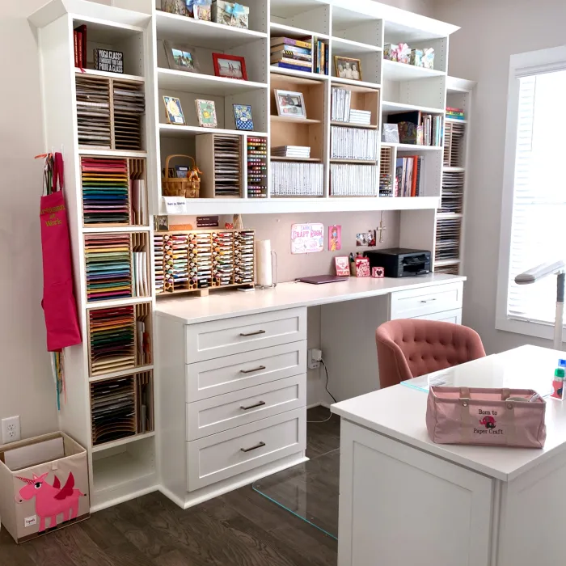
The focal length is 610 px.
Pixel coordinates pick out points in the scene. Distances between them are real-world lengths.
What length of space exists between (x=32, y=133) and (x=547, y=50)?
132 inches

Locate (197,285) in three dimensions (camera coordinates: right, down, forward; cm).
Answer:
(-48, 1, 338)

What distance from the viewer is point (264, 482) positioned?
10.6 ft

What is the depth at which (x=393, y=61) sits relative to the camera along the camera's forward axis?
3920 mm

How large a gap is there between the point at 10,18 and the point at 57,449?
2.08 m

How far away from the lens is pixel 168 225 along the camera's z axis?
3318 millimetres

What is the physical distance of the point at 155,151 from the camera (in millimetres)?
2898

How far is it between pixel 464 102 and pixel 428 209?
91 cm

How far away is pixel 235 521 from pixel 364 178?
2.21 meters

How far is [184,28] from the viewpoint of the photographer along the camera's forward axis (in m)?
3.01

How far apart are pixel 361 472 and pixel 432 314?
225 cm

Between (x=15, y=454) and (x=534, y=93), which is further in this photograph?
(x=534, y=93)

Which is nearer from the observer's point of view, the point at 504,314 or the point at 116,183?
the point at 116,183

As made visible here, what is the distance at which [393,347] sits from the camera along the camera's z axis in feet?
9.12

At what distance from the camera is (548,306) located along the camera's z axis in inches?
170

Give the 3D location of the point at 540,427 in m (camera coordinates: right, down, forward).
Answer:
(0.75, 0.42, 1.76)

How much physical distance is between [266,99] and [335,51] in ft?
2.82

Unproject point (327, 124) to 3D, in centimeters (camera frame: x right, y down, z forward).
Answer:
(26, -95, 362)

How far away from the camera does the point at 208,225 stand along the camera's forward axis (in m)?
3.50

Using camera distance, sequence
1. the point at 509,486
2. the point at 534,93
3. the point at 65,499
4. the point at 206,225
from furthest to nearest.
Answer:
the point at 534,93 → the point at 206,225 → the point at 65,499 → the point at 509,486

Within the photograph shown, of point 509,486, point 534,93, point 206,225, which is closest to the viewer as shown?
point 509,486

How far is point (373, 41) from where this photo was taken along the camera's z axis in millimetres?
3811

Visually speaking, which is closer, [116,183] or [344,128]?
[116,183]
